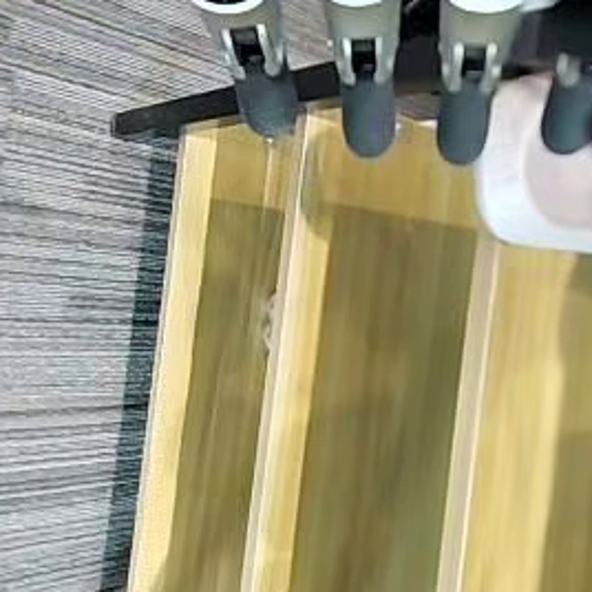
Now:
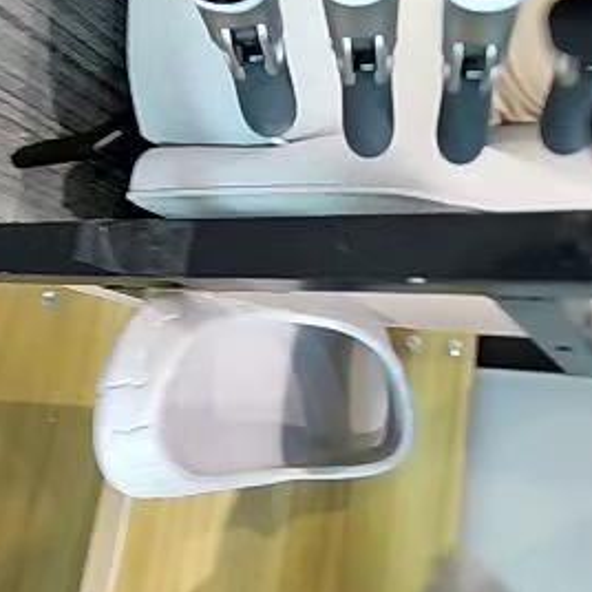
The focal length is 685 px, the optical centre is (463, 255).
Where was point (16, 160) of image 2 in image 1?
hidden
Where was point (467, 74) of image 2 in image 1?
on the gripper
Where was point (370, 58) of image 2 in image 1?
on the gripper
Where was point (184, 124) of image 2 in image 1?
out of view
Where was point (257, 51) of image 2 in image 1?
on the gripper
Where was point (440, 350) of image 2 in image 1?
out of view
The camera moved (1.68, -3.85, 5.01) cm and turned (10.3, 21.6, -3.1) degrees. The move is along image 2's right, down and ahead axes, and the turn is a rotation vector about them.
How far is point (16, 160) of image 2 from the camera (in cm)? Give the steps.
In image 1: hidden, so can't triangulate
Depth ≈ 69.1 cm
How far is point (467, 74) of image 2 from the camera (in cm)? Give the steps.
In image 1: it moves with the camera, so can't triangulate
Depth ≈ 15.5 cm
